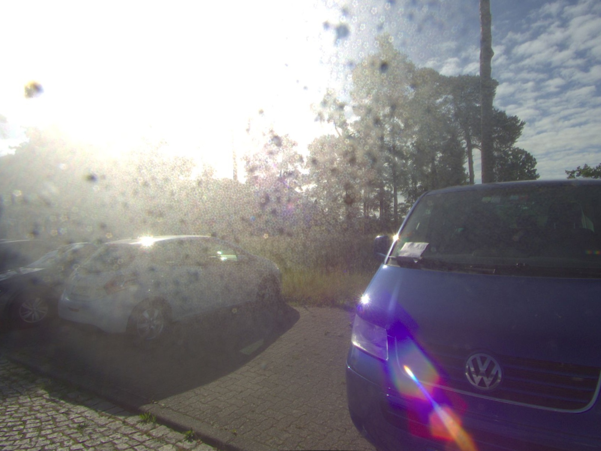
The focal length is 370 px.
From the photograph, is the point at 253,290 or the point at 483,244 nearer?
the point at 483,244

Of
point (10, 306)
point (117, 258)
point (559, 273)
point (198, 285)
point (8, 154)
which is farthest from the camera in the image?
point (8, 154)

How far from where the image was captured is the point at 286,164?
58.9 metres

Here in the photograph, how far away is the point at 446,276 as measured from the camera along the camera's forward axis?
90.9 inches

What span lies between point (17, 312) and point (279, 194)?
198ft

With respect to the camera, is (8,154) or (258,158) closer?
(8,154)

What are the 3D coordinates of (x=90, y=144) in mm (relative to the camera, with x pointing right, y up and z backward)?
(-12492, 4633, -22709)

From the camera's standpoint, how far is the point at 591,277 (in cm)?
198

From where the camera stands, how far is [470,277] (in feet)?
7.34

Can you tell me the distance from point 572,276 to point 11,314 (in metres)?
8.07

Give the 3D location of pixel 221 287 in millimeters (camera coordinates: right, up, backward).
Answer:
(-1339, -1011, -6285)

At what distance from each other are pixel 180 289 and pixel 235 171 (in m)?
28.3

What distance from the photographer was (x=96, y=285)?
5.10m

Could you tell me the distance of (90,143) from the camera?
74.0 ft

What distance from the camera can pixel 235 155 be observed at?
33308 millimetres

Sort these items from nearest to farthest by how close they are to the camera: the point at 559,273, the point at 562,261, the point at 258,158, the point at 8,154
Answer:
the point at 559,273 → the point at 562,261 → the point at 8,154 → the point at 258,158

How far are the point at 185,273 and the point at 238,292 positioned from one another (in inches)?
46.5

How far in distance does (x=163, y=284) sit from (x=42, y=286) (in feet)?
9.43

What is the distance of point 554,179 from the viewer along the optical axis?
2.86m

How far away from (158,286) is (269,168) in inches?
2301

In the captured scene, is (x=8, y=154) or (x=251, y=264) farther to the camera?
(x=8, y=154)

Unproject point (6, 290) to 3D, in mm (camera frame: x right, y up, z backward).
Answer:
(-4879, -1034, -6352)

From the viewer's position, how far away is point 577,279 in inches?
80.0
